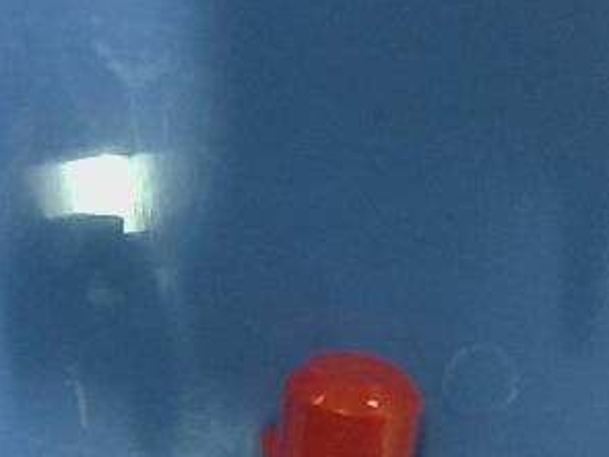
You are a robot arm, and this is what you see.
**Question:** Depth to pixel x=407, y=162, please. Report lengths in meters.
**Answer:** 0.190 meters

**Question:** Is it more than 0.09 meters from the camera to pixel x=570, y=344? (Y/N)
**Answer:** Y

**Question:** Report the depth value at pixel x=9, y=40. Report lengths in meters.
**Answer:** 0.176 meters

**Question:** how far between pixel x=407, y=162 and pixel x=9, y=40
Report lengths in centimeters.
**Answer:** 7.9 centimeters

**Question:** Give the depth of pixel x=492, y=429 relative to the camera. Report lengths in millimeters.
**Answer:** 204 millimeters

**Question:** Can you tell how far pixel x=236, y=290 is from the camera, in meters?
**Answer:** 0.192 meters

